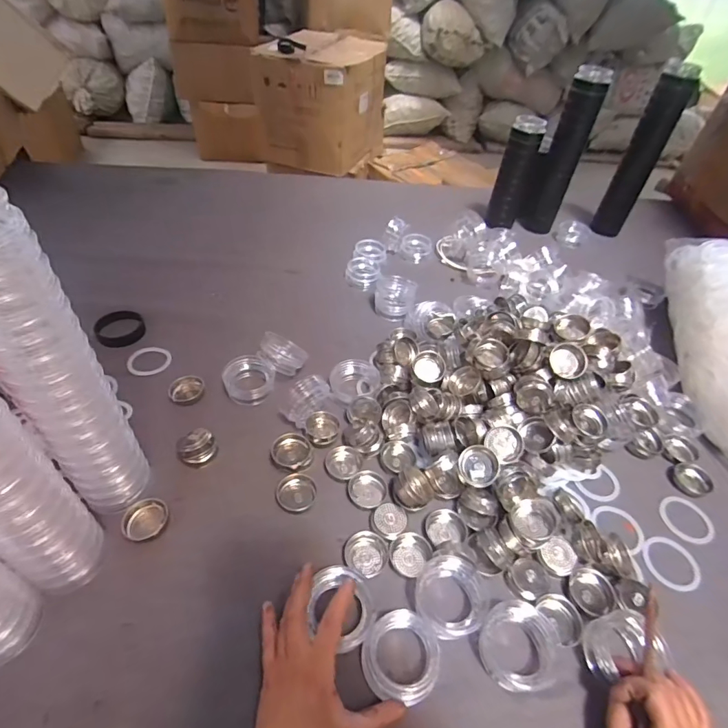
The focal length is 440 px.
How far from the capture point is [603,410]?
0.55 metres

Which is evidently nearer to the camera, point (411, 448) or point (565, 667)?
point (565, 667)

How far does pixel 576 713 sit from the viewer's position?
38.1 cm

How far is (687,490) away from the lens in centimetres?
56.2

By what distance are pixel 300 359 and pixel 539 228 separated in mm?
721

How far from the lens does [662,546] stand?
500 mm

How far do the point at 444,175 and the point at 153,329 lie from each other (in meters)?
1.87

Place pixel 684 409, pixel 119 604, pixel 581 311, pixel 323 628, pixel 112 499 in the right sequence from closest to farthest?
pixel 323 628 < pixel 119 604 < pixel 112 499 < pixel 684 409 < pixel 581 311

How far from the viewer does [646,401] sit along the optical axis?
57.6 centimetres

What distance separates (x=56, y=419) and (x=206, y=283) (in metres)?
0.46

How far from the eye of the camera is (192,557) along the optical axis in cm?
44.7

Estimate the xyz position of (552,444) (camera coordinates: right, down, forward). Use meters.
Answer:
(0.230, 0.099, 0.534)

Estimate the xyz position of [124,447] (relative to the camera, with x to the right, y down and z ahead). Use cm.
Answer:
(-24.6, 8.6, 44.9)

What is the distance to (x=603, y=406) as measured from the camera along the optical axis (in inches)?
21.86

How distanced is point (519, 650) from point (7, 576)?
45.5 cm

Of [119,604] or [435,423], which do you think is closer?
[119,604]

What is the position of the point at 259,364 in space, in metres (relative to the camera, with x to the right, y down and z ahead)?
(-0.148, 0.000, 0.618)

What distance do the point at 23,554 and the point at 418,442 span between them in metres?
0.42

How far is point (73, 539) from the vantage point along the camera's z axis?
40.4 cm

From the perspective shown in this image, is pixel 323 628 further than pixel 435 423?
No

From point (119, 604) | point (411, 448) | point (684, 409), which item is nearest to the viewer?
point (119, 604)

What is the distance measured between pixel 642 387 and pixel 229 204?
100.8 centimetres

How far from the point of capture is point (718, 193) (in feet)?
3.27
